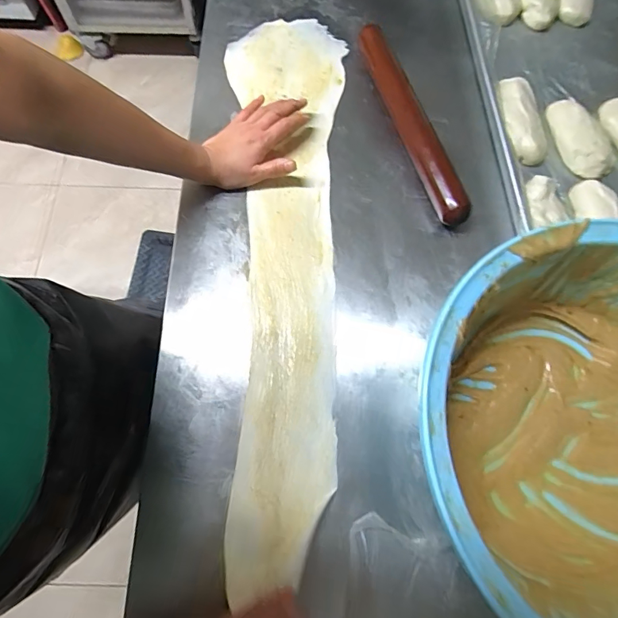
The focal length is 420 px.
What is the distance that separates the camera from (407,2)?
2.446ft

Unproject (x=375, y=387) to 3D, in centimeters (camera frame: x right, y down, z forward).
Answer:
(7.2, 8.6, 47.5)

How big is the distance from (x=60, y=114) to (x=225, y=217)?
21.9cm

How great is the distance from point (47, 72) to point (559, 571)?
2.067 feet

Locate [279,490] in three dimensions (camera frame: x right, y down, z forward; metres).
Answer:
(-0.031, 0.182, 0.438)

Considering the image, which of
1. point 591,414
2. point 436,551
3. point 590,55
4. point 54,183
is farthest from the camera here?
point 54,183

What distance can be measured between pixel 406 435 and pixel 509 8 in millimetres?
630

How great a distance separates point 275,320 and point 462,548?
0.276 meters

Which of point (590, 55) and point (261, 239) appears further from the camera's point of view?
point (590, 55)

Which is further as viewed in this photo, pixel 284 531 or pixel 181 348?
pixel 181 348

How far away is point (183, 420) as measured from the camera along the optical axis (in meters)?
0.450

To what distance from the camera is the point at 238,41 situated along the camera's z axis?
0.613 metres

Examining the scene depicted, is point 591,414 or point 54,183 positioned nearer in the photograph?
point 591,414

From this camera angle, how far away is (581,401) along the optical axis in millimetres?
477

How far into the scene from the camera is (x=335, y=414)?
18.10 inches

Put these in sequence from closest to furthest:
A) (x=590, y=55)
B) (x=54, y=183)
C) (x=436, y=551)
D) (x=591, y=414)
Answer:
(x=436, y=551) → (x=591, y=414) → (x=590, y=55) → (x=54, y=183)

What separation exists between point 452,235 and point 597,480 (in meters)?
0.299

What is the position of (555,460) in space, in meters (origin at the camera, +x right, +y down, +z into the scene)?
(0.252, 0.154, 0.456)

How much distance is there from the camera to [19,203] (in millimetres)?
1435

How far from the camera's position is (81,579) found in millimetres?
1149

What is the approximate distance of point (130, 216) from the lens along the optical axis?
1.453 meters

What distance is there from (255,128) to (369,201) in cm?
17.3

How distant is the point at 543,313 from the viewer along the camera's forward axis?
49.3 cm
